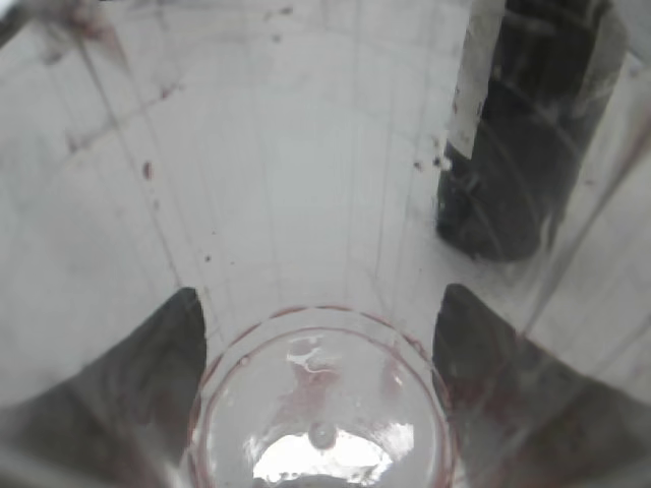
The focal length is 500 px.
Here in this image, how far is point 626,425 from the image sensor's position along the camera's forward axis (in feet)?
0.222

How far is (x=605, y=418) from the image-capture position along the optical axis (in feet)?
0.229

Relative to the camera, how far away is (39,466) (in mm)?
57

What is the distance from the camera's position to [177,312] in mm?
105

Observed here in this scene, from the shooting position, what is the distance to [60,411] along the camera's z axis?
0.240 ft

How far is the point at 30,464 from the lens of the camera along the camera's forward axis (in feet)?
0.190

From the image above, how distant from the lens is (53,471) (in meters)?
0.056
